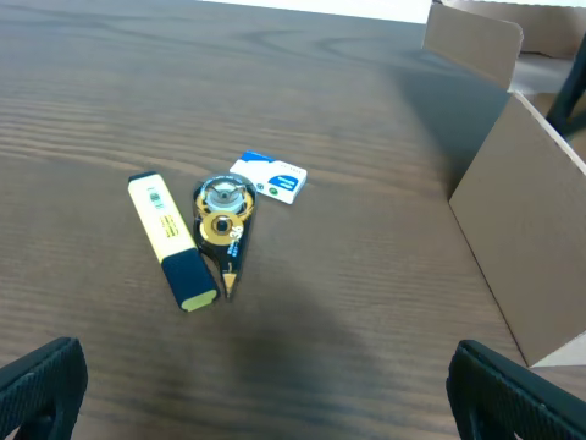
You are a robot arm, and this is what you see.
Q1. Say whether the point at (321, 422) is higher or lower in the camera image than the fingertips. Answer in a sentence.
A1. In the camera image, the point at (321, 422) appears lower than the fingertips.

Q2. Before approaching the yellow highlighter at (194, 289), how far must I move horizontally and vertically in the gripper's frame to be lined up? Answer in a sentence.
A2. The gripper should go 1.6 inches to the left and 2.6 inches down.

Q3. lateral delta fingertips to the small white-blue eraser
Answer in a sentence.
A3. It comes to 0.5 inches to the right.

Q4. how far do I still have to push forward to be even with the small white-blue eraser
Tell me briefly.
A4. Roughly 8.4 inches.

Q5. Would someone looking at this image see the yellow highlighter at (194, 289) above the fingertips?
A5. Yes.

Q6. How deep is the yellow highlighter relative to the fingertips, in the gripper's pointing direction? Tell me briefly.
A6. Approx. 4.7 inches.

